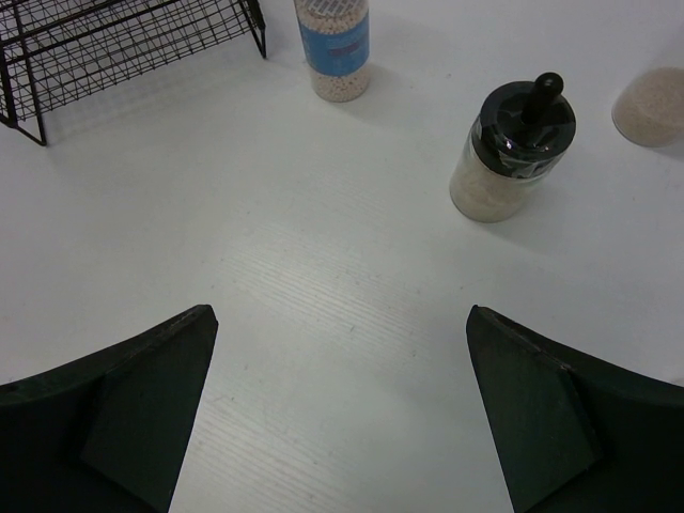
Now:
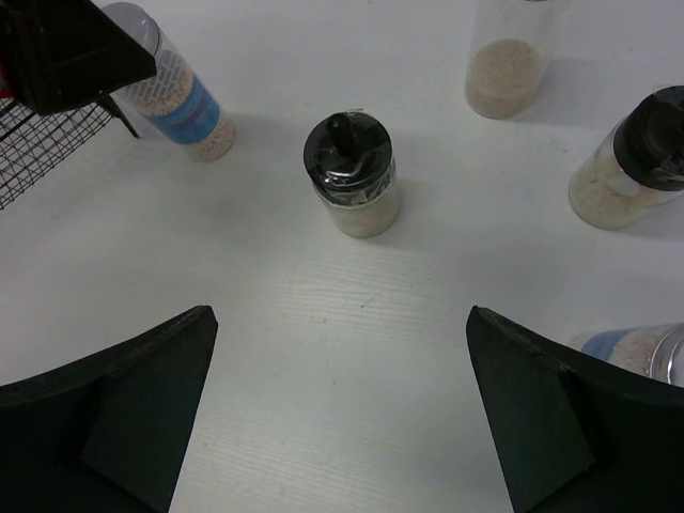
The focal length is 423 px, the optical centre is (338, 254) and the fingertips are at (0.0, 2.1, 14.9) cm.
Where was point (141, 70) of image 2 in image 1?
out of view
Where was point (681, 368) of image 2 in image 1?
out of view
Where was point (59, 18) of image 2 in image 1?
out of view
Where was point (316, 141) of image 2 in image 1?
[501, 100]
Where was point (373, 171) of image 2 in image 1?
[551, 147]
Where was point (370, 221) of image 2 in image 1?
[498, 204]
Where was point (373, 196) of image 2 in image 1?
[537, 173]
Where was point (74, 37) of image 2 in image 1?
out of view
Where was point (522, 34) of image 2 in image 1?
out of view
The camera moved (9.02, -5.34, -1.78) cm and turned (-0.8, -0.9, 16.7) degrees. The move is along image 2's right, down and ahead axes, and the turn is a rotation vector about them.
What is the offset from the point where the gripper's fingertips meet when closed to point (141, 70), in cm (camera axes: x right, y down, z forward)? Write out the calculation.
Same point in image 1: out of view, so can't triangulate
Depth by eye ≈ 25.8 cm
Right of the camera ≈ -12.2 cm
Down from the camera ≈ -11.4 cm
Offset = (right, down, depth) − fingertips = (-12.2, -11.4, 25.8) − (0.0, 2.1, 14.9) = (-12.2, -13.5, 10.9) cm
If I closed now, would that point be between the fingertips? no
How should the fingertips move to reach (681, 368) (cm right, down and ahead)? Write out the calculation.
Same point in image 1: out of view, so can't triangulate
Depth by eye ≈ 18.9 cm
Right of the camera ≈ 15.6 cm
Down from the camera ≈ 5.1 cm
Offset = (right, down, depth) − fingertips = (15.6, 5.1, 18.9) − (0.0, 2.1, 14.9) = (15.6, 3.0, 4.0) cm
If I closed now, would that point be between the fingertips? no
